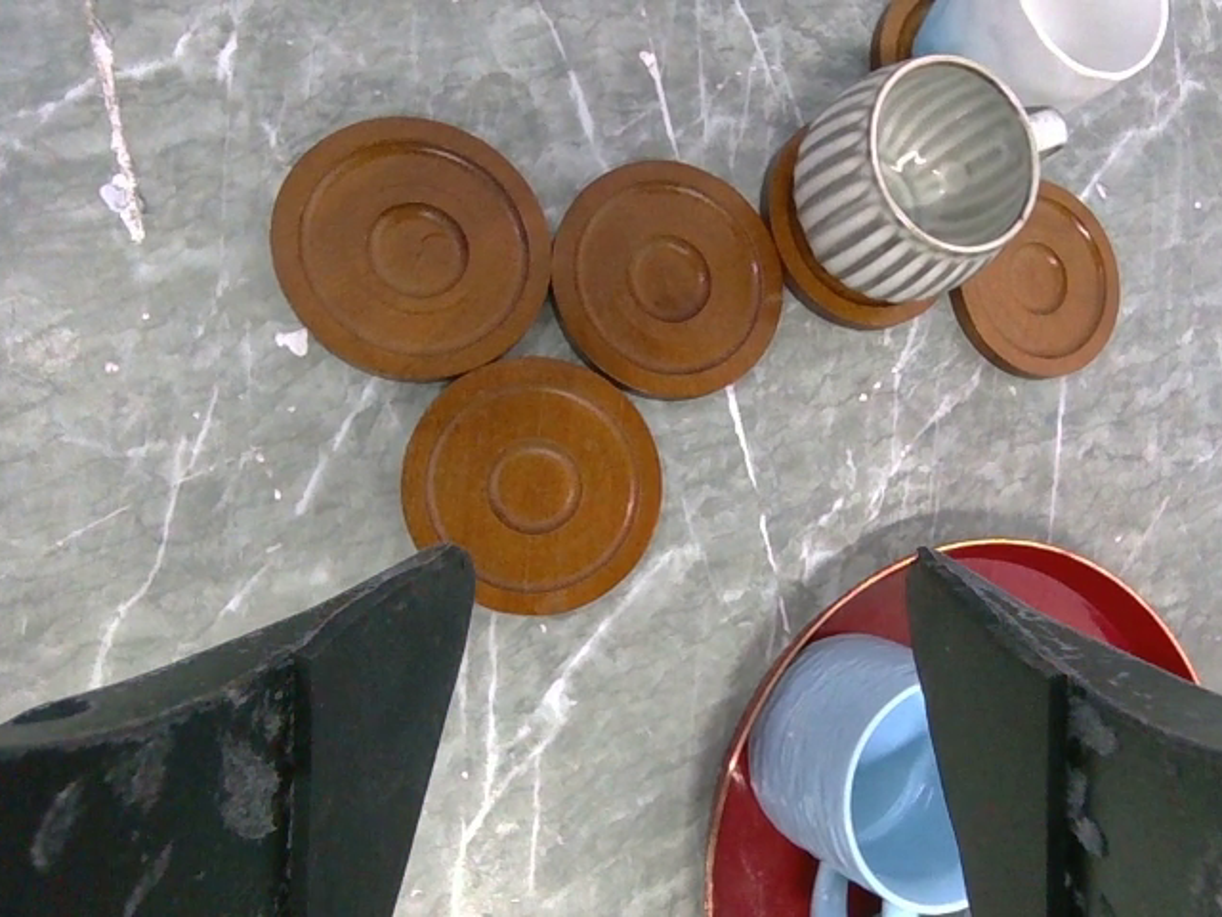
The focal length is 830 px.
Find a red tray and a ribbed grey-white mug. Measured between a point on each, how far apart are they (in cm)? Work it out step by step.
Red tray: pixel (762, 870), depth ≈ 37.0 cm
Ribbed grey-white mug: pixel (925, 148), depth ≈ 38.5 cm
Gap across the image ≈ 33.9 cm
Depth gap = 38.5 − 37.0 = 1.5 cm
Straight-line distance = √(gap across the image² + depth gap²) = √(33.9² + 1.5²) = 33.9 cm
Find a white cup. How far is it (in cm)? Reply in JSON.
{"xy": [1066, 48], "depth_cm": 37.6}
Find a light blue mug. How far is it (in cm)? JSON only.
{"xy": [841, 746], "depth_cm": 31.2}
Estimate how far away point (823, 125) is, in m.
0.353
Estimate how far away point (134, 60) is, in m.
0.317
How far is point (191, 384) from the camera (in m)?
0.317
